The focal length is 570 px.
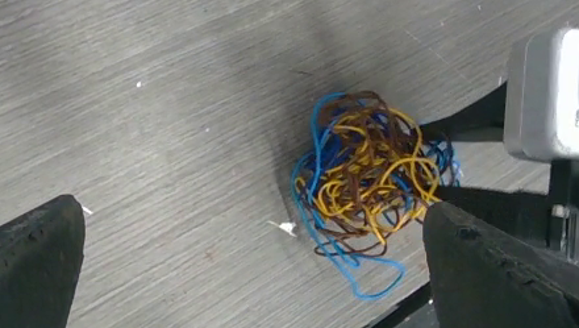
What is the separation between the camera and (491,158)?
1.405ft

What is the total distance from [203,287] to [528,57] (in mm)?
221

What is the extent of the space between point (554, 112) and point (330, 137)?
162mm

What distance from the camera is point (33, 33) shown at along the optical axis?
256mm

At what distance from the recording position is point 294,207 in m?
0.351

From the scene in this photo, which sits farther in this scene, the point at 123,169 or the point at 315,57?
the point at 315,57

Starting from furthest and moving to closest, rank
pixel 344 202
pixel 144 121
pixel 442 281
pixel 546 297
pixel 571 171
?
pixel 344 202, pixel 144 121, pixel 571 171, pixel 442 281, pixel 546 297

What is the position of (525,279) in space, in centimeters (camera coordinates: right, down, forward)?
(3.8, 1.8, 9.4)

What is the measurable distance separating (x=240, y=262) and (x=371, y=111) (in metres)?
0.118

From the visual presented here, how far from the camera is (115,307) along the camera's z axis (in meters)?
0.308

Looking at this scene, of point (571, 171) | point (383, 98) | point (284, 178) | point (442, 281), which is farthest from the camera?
point (383, 98)

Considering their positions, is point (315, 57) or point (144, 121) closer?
point (144, 121)

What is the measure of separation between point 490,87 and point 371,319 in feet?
0.604

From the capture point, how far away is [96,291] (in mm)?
301

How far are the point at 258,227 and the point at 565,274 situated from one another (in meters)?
0.256

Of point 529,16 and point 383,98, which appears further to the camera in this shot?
point 529,16

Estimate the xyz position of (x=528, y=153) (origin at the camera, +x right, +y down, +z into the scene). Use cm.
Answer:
(7.7, -0.4, 18.8)

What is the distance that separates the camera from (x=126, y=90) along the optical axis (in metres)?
0.284

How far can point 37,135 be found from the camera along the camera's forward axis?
0.268 m

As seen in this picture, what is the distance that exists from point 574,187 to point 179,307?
21.4 cm

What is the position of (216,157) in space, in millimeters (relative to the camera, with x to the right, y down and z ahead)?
(-41, -4, 318)

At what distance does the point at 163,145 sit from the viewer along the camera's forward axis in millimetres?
301

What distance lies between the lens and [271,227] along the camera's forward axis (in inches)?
13.64
